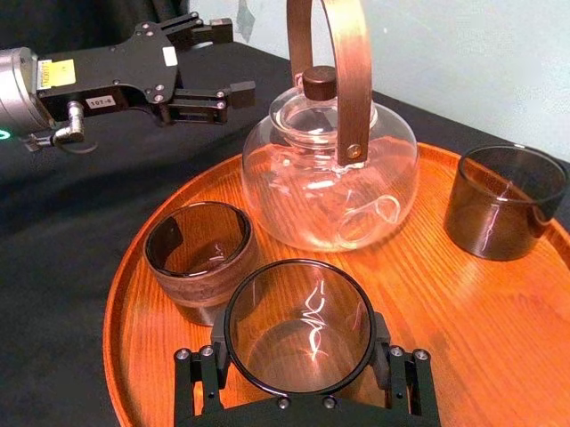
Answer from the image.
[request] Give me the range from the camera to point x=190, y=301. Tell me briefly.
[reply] Around 21.3 cm.
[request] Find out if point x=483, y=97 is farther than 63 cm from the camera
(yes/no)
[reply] No
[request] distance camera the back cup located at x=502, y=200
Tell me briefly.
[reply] 21.6 cm, roughly.
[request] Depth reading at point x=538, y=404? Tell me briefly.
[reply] Roughly 18.3 cm from the viewpoint.
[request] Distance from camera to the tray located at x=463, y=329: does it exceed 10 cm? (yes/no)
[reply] Yes
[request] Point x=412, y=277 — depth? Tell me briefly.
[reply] About 25.0 cm.
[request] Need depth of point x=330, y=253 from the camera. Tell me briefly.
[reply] Estimated at 27.6 cm.
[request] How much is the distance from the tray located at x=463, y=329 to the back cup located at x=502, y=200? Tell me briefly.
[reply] Somewhere around 8.4 cm.
